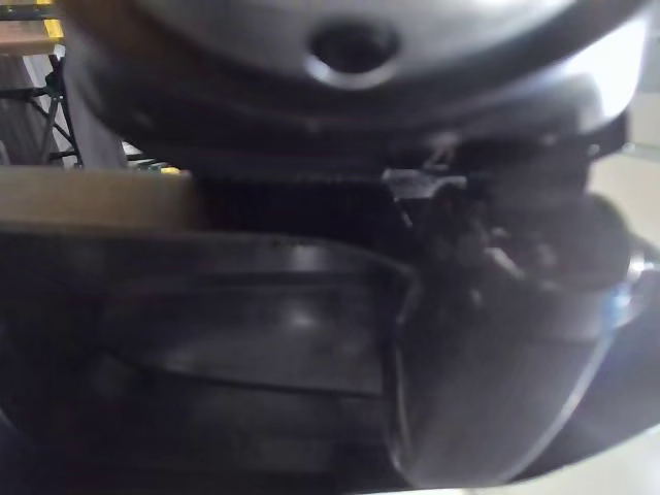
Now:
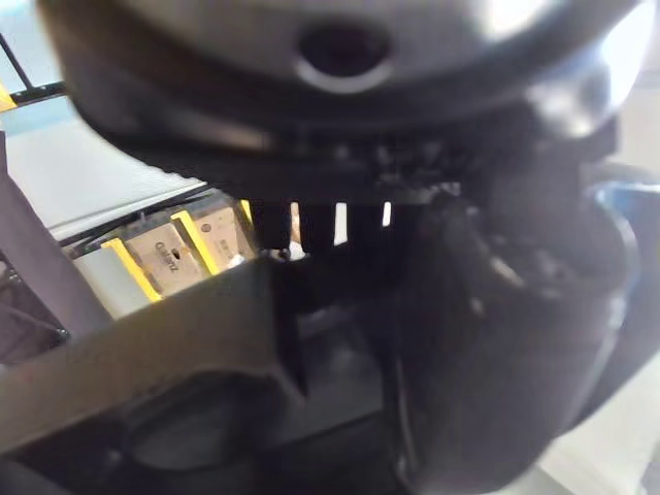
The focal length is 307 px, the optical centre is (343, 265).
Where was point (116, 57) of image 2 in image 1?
on the gripper
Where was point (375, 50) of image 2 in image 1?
on the gripper
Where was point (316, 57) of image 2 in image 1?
on the gripper
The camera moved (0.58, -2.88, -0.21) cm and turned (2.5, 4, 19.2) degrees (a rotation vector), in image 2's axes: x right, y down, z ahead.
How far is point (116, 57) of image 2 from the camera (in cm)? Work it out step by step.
In image 1: it moves with the camera, so can't triangulate
Depth by eye ≈ 4.6 cm
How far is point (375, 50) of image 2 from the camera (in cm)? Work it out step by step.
In image 1: it moves with the camera, so can't triangulate
Depth by eye ≈ 4.4 cm
